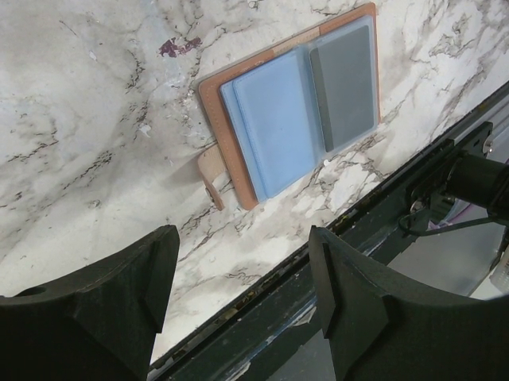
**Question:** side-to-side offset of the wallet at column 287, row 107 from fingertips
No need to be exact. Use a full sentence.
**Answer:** Relative to the jaws, the side-to-side position of the wallet at column 287, row 107 is 3 centimetres right.

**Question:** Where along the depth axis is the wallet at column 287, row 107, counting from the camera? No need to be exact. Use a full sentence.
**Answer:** The estimated depth of the wallet at column 287, row 107 from the camera is 22 centimetres.

